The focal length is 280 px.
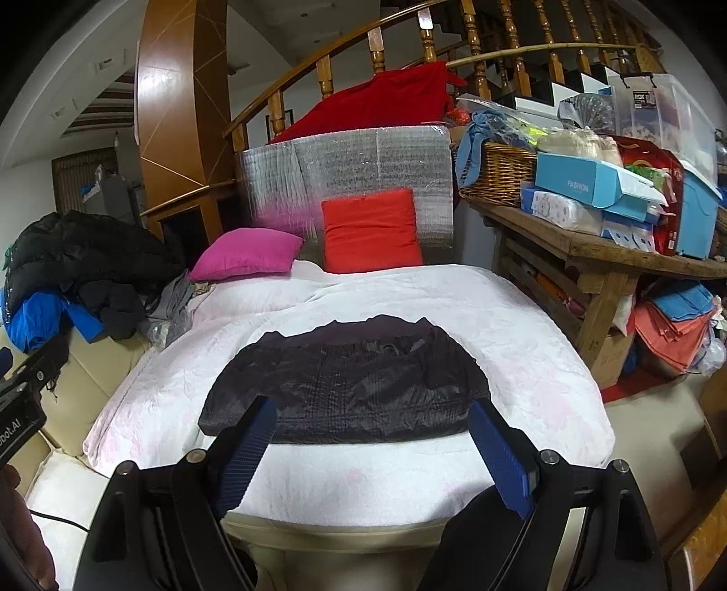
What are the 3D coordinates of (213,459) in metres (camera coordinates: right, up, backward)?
(-0.049, -0.045, -0.071)

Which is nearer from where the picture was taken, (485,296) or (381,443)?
(381,443)

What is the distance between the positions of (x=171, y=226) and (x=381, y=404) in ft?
4.118

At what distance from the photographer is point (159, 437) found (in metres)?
0.441

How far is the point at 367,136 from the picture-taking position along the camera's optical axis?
1.050 m

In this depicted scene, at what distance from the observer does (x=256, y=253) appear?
2.922 ft

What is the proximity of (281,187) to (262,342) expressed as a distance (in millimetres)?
870

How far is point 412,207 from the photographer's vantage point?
1170 millimetres

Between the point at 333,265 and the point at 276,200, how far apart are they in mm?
479

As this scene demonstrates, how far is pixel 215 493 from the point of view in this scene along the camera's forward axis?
0.061m

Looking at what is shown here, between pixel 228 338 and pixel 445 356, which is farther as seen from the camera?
pixel 228 338

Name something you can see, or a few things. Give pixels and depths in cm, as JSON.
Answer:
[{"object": "dark quilted jacket", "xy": [350, 382], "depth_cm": 45.1}, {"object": "white bedspread", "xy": [523, 364], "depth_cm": 53.3}, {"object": "wicker basket", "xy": [500, 173], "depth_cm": 75.2}, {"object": "cluttered wooden table", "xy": [591, 246], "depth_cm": 46.4}]

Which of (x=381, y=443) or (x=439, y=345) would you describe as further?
(x=439, y=345)

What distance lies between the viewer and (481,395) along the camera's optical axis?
406mm

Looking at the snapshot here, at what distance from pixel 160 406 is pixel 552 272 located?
129.6 cm

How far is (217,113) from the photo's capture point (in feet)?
3.135

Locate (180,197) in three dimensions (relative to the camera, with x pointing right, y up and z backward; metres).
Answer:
(-0.837, 0.542, -0.954)

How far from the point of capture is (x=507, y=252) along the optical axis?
4.125ft
